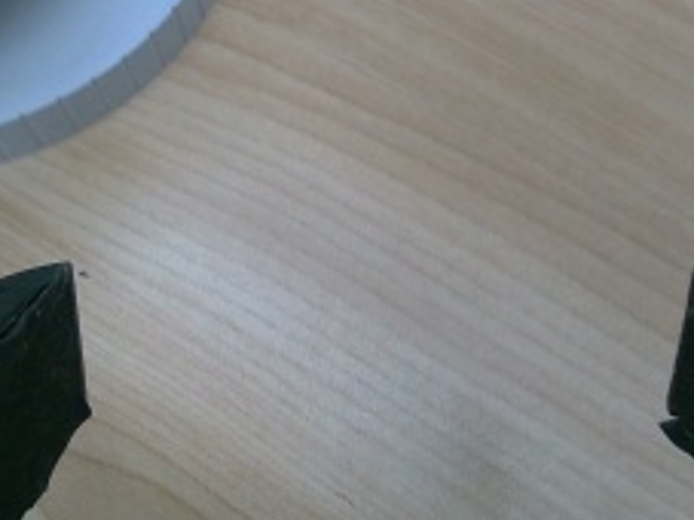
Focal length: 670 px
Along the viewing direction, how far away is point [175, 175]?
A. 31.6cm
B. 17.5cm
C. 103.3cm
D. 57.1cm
B. 17.5cm
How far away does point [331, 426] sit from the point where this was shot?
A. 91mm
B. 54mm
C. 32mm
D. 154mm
D. 154mm
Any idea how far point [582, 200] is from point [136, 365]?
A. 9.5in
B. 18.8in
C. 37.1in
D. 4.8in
D. 4.8in
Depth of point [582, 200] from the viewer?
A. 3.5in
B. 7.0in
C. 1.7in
B. 7.0in
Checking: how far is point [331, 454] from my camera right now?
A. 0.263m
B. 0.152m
B. 0.152m
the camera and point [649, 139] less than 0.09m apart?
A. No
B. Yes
A. No
